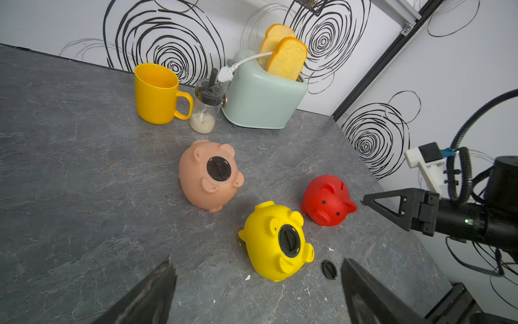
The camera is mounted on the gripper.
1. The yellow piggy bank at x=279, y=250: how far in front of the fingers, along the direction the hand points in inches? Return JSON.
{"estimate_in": 4.9}
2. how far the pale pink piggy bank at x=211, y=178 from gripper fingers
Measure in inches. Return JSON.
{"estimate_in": 8.4}
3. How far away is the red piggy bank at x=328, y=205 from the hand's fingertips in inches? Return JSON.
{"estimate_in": 13.2}
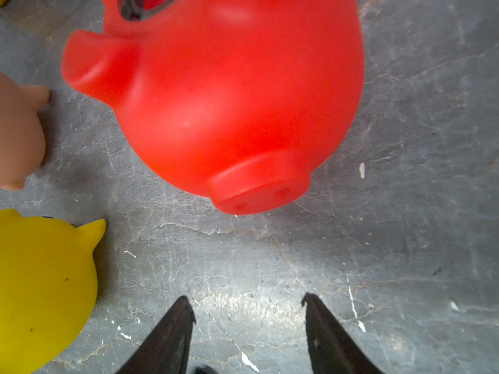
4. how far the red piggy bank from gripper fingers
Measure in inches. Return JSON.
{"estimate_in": 3.4}
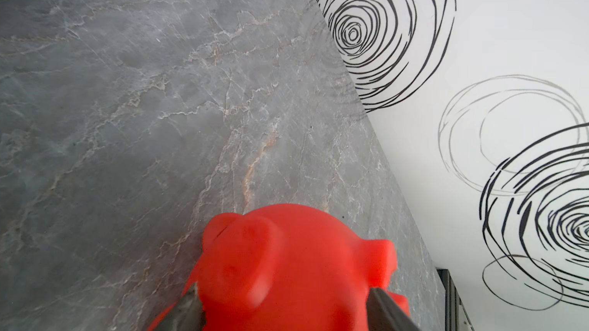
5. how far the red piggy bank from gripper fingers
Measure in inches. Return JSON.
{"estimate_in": 0.3}
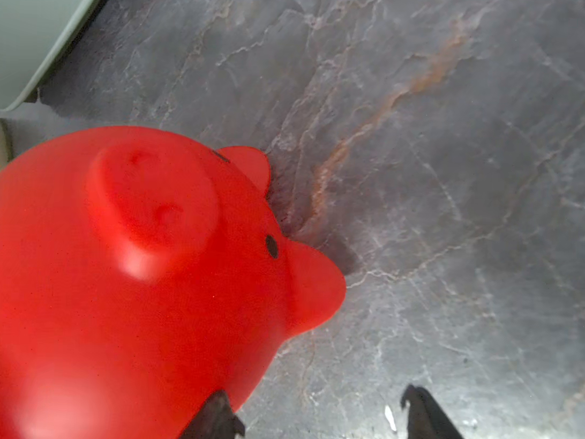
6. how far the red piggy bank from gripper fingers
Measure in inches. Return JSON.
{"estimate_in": 2.2}
